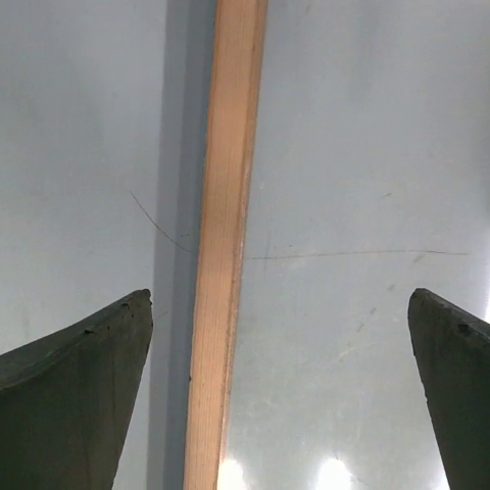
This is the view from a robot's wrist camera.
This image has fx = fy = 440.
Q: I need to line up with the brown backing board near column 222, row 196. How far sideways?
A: Left by 0.025 metres.
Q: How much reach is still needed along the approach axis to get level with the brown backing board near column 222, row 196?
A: 0.054 metres.
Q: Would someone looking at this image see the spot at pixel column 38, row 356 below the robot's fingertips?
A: Yes.
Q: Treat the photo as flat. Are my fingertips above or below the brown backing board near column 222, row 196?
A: Below.
